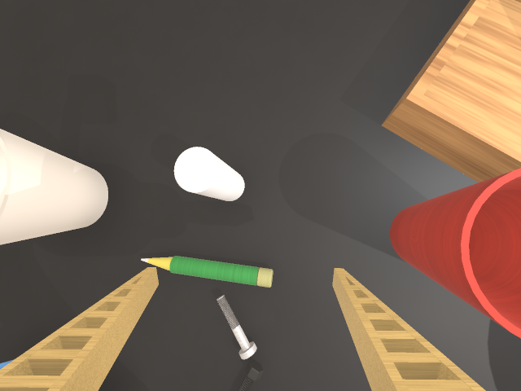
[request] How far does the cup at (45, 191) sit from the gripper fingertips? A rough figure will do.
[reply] Around 16 cm.
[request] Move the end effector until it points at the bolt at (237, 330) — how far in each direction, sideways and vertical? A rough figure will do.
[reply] Left by 1 cm, down by 9 cm.
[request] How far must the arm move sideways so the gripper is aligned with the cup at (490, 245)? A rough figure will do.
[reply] Right by 16 cm.
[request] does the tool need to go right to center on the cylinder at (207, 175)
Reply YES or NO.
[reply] NO.
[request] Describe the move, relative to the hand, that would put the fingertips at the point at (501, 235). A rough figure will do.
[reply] Right by 16 cm, up by 1 cm, forward by 3 cm.
